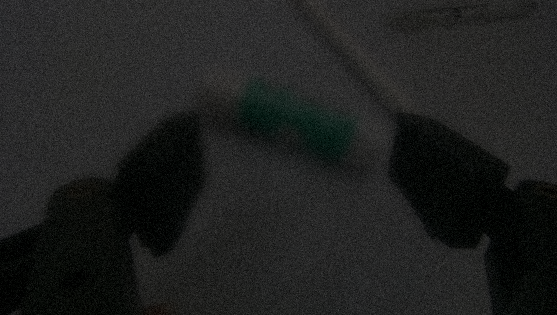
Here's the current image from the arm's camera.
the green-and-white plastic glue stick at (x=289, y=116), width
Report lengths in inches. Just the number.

0.9

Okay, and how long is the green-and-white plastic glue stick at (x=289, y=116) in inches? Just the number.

3.8

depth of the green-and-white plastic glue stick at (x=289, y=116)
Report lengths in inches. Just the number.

5.5

